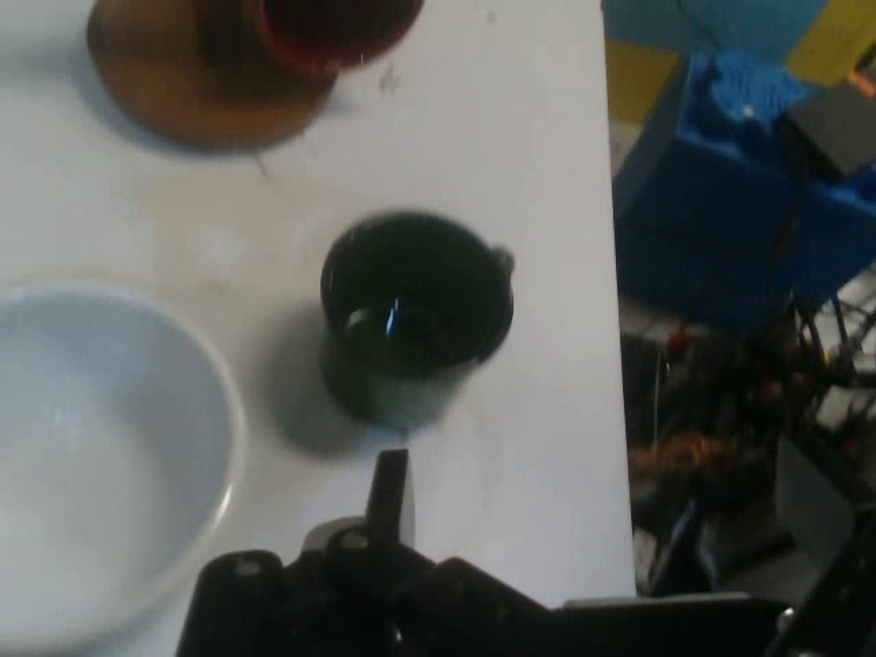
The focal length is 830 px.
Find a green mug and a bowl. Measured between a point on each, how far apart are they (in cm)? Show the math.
Green mug: at (411, 316), depth ≈ 42.1 cm
Bowl: at (97, 452), depth ≈ 36.7 cm
Difference in the image plane ≈ 14.9 cm
Depth difference = 42.1 - 36.7 = 5.4 cm
Straight-line distance = sqrt(difference in the image plane^2 + depth difference^2) = sqrt(14.9^2 + 5.4^2) = 15.8 cm
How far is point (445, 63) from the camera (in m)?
0.555
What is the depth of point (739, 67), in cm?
91.0
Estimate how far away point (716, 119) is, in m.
0.882
